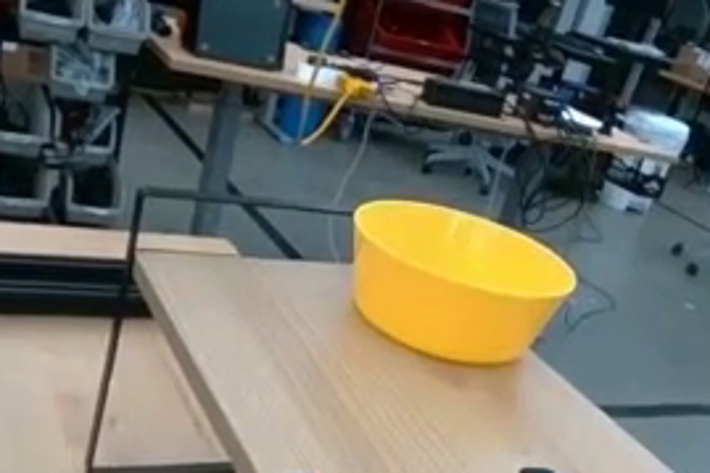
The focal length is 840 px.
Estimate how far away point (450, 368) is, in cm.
40.9
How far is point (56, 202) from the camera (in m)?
2.309
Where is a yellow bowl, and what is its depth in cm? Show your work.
Location: (460, 286)
Edge pixels: (355, 252), (550, 318)
Size in the image = √((550 - 355)² + (318 - 252)²) = 206 px
True size ≈ 10.2 cm
Distance = focal length · true size / size in the image = 840 · 10.2 / 206 = 41.6 cm
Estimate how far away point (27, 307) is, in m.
0.649
